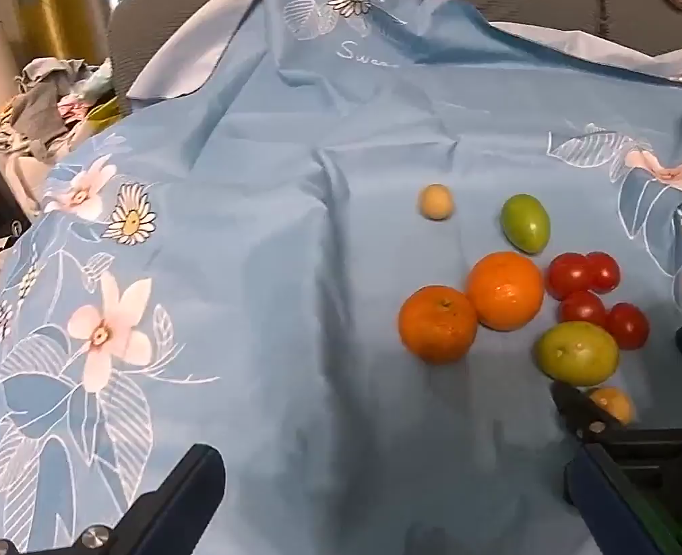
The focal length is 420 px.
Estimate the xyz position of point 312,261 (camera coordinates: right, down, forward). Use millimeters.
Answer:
(-17, -9, 238)

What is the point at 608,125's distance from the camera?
0.381m

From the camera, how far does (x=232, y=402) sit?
0.700 ft

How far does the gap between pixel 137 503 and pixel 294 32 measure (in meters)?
0.545

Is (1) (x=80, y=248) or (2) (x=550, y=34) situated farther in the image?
(2) (x=550, y=34)

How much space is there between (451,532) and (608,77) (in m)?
0.656

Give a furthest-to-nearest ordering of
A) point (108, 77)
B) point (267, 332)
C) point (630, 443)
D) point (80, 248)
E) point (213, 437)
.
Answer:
point (108, 77) > point (80, 248) > point (267, 332) > point (213, 437) > point (630, 443)

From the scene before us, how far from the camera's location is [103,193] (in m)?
0.348

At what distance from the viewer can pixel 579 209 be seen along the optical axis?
292mm

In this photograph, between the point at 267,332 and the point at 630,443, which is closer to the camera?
the point at 630,443

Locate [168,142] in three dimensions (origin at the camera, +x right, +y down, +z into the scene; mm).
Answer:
(-180, -142, 387)

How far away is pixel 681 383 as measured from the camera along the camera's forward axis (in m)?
0.181

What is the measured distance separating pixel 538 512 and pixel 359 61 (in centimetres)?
55.0

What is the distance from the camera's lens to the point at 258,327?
0.243 meters

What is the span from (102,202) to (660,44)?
0.805 metres

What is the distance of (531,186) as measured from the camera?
0.312 m

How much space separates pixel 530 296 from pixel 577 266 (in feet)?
0.154

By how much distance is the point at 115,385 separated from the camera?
0.743 ft

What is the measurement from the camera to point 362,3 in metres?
0.470

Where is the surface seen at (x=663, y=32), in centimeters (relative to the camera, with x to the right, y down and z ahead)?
(50.2, -44.0, 43.9)

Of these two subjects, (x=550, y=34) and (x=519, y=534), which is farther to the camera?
(x=550, y=34)

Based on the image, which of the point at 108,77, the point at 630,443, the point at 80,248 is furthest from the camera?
the point at 108,77

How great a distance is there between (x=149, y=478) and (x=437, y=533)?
0.150 metres
